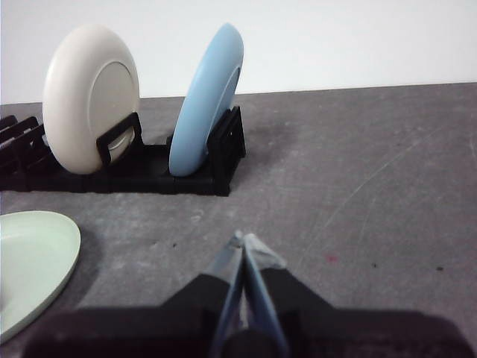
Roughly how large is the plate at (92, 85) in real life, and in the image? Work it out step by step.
Physical size: about 16.7 cm
Opposite edges: (51, 151), (122, 41)
Size in pixels = sqrt((122 - 51)^2 + (151 - 41)^2) = 131 px
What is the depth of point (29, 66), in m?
0.85
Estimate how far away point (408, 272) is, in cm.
28.8
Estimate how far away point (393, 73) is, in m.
0.70
